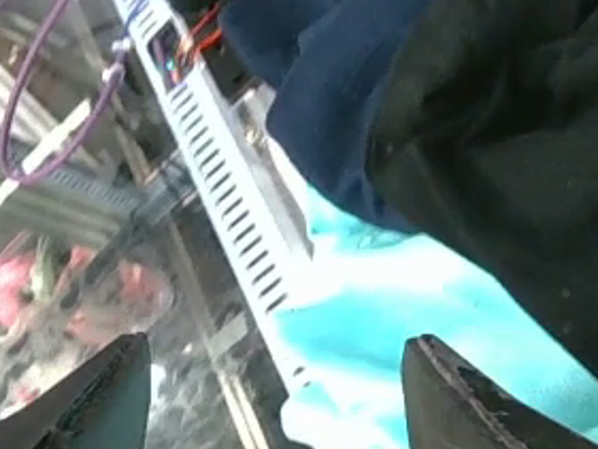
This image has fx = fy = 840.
Given the surface at 513,58 and the surface at 7,126, return the one closer to the camera.
the surface at 513,58
Given the surface at 475,209 and the surface at 262,135, return the one closer to the camera.
the surface at 475,209
Given the surface at 413,171 and the surface at 216,207, return the one closer to the camera.
the surface at 413,171
